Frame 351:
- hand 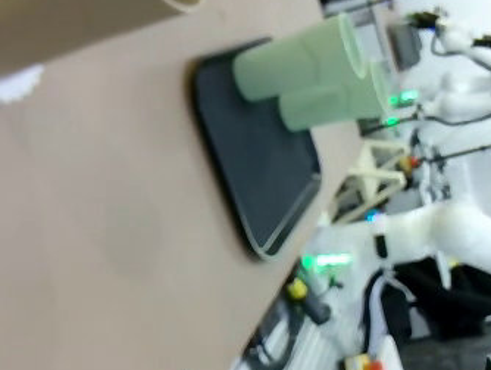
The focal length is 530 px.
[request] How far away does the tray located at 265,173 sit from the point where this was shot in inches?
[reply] 28.7
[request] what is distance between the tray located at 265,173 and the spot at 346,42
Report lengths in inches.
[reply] 8.3
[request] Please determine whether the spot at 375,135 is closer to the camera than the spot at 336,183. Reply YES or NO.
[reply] NO
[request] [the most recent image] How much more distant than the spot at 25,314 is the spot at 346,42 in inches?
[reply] 11.6
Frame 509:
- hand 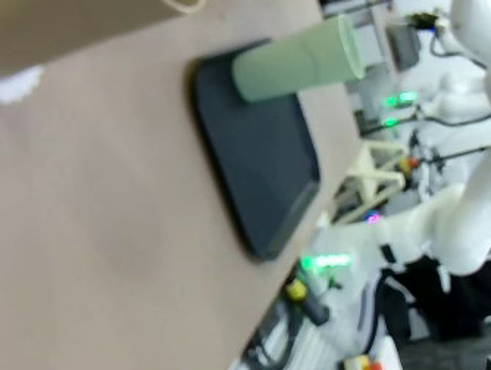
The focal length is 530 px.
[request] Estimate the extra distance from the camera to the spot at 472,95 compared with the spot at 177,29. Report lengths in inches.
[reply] 80.0
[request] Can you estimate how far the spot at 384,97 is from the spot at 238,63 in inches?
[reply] 96.5
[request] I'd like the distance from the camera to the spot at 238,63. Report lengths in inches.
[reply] 27.6
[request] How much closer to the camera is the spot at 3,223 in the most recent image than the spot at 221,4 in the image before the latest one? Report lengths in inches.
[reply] 15.1
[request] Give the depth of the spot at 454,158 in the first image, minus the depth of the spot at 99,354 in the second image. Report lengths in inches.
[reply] 101.1
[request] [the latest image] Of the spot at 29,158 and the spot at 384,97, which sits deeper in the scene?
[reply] spot at 384,97
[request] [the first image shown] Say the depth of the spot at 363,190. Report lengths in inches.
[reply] 91.0
